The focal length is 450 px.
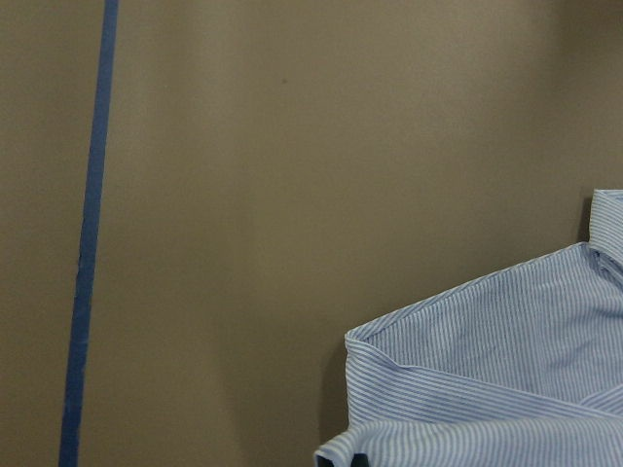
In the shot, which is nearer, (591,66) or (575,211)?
(575,211)

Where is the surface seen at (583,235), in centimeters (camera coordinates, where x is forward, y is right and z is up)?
(28.9, 17.4, 0.0)

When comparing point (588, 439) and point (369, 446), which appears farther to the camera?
point (588, 439)

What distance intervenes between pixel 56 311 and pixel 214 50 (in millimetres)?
195

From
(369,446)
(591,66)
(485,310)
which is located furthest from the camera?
(591,66)

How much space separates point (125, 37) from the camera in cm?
30.9

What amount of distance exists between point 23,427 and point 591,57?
433 mm

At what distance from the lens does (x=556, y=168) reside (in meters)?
0.299

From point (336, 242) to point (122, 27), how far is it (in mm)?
210

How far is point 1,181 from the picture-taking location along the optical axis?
10.90 inches

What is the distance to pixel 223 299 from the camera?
0.266m

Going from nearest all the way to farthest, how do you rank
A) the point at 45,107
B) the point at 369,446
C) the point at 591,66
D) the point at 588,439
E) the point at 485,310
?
the point at 369,446 < the point at 588,439 < the point at 485,310 < the point at 45,107 < the point at 591,66

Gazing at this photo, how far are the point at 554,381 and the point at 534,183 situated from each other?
124 millimetres

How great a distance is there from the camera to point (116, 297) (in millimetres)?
263

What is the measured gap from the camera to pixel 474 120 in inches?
12.06

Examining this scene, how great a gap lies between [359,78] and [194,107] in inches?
4.48

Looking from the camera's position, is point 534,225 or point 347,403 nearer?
point 347,403

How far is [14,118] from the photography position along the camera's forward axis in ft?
0.947

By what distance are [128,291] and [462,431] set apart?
195 millimetres

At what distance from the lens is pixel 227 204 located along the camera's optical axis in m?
0.281

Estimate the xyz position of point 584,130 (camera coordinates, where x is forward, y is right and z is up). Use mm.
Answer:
(306, 185, 72)

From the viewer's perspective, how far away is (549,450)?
0.734ft

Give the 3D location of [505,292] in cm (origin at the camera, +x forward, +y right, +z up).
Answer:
(27.4, 11.7, -3.4)
